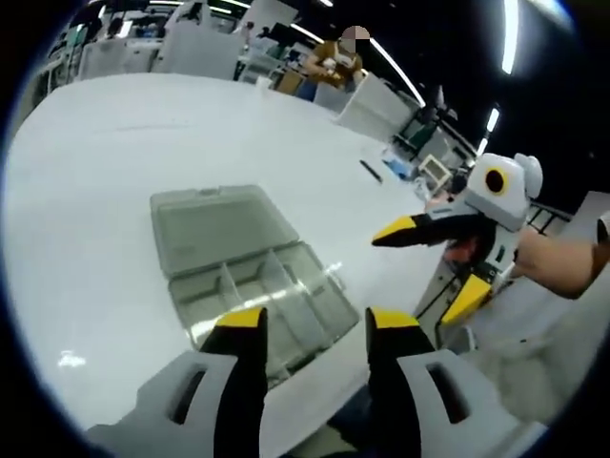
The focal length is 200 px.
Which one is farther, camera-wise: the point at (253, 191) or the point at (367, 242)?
Comparing the point at (367, 242) and the point at (253, 191), the more distant object is the point at (367, 242).

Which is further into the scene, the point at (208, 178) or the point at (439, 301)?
When the point at (208, 178) and the point at (439, 301) are compared by camera distance, the farther is the point at (439, 301).

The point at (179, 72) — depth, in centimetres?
The camera sees the point at (179, 72) at a depth of 70.7 cm.

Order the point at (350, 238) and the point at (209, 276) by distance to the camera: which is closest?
Looking at the point at (350, 238) and the point at (209, 276), what sits nearer the lens is the point at (209, 276).

